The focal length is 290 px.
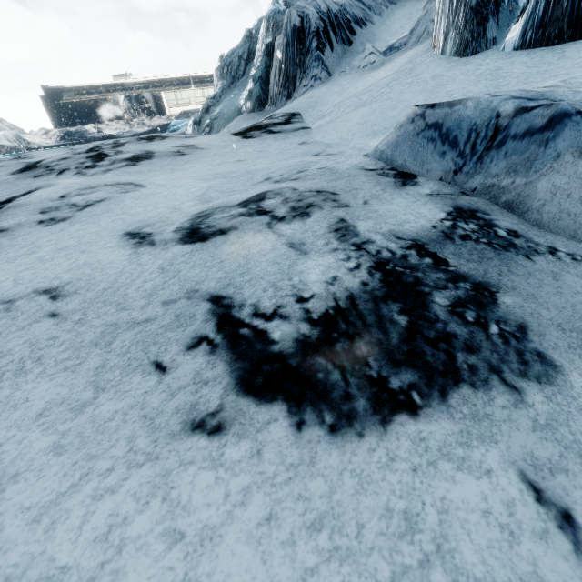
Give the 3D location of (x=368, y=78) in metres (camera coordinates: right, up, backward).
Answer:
(1.84, 5.03, -6.89)

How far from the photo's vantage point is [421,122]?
8.73 ft

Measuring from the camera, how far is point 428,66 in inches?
208

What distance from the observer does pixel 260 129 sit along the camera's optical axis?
6.21 metres

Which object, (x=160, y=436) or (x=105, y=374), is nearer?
(x=160, y=436)

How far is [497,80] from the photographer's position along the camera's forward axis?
144 inches

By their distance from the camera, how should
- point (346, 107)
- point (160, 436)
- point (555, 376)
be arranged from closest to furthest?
1. point (160, 436)
2. point (555, 376)
3. point (346, 107)

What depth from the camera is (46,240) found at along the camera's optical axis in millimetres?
2199

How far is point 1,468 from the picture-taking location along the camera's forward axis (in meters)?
0.79

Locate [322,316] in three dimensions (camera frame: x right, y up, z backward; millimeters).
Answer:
(121, -96, -1119)

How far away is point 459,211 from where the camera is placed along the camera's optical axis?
6.42 feet

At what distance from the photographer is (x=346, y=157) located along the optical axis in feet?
10.9

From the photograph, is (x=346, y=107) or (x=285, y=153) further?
(x=346, y=107)

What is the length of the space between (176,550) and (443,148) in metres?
3.07

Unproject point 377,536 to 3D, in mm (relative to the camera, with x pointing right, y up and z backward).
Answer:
(188, -532, -629)

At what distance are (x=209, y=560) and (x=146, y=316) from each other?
2.99 feet

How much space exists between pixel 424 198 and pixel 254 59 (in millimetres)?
14298

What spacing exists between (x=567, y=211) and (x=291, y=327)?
6.62 ft

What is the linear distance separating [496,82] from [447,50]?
2314 mm

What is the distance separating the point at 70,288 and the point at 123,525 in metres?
1.28

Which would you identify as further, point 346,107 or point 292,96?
point 292,96

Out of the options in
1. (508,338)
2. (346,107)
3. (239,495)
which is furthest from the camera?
(346,107)

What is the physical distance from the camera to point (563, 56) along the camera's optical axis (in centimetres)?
343
